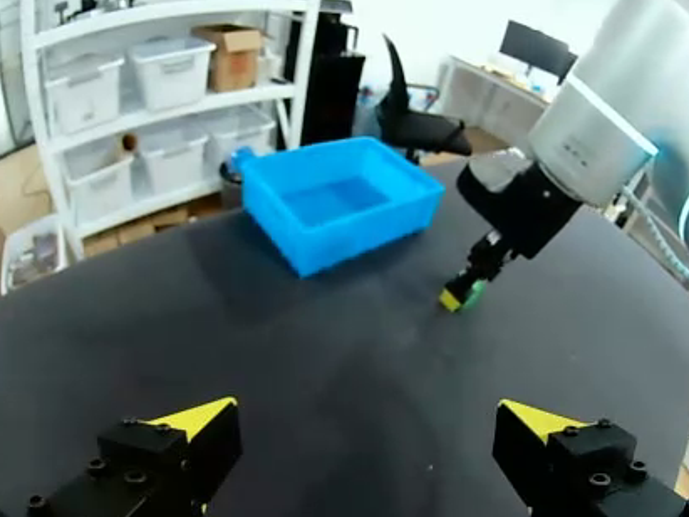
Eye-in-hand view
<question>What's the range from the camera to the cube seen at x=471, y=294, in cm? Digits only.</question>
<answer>37</answer>
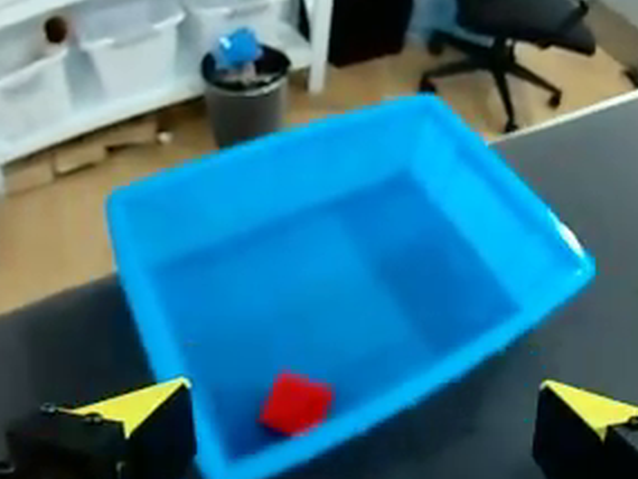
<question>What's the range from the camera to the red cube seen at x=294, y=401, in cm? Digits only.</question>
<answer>23</answer>
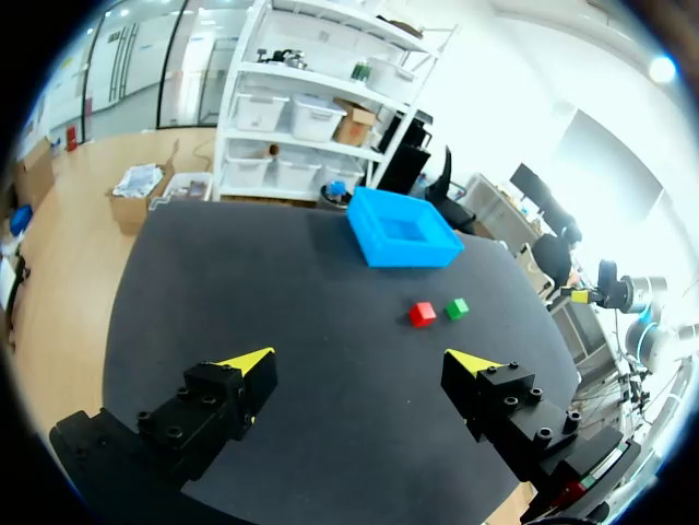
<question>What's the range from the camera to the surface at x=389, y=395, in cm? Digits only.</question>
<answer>27</answer>
